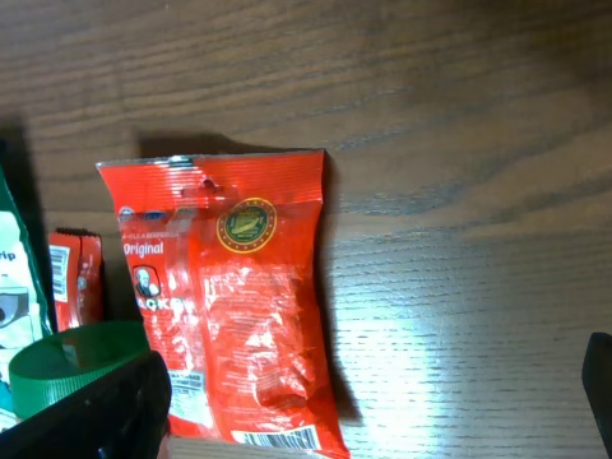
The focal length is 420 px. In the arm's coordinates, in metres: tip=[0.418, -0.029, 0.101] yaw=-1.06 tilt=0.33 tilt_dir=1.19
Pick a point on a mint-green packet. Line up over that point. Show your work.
Mint-green packet: at (4, 306)
Where the gripper would land: (414, 262)
Offset right in the picture ≈ -0.247 m
Offset up in the picture ≈ -0.039 m
Picture right, in the arm's axes = (cos(yaw), sin(yaw)) = (cos(-1.06), sin(-1.06)) = (0.489, -0.872)
Picture up, in the arm's axes = (-sin(yaw), cos(yaw)) = (0.872, 0.489)
Move = offset right · picture right + offset up · picture up = -0.247 · (0.489, -0.872) + (-0.039) · (0.872, 0.489) = (-0.155, 0.196) m
Goal = tip + move = (0.418, -0.029) + (-0.155, 0.196) = (0.263, 0.167) m
Distance to move = √((-0.155)² + 0.196²) = 0.250 m
Lined up already (within 0.02 m)? 0.250 ≥ 0.02, so no
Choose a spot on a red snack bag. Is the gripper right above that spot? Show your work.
Red snack bag: at (75, 250)
Where the gripper would land: (414, 262)
Offset right in the picture ≈ -0.197 m
Offset up in the picture ≈ -0.004 m
Picture right, in the arm's axes = (cos(yaw), sin(yaw)) = (cos(-1.06), sin(-1.06)) = (0.489, -0.872)
Picture up, in the arm's axes = (-sin(yaw), cos(yaw)) = (0.872, 0.489)
Move = offset right · picture right + offset up · picture up = -0.197 · (0.489, -0.872) + (-0.004) · (0.872, 0.489) = (-0.100, 0.170) m
Goal = tip + move = (0.418, -0.029) + (-0.100, 0.170) = (0.318, 0.141) m
Distance to move = √((-0.100)² + 0.170²) = 0.197 m
Lined up (within 0.02 m)? 0.197 ≥ 0.02, so no
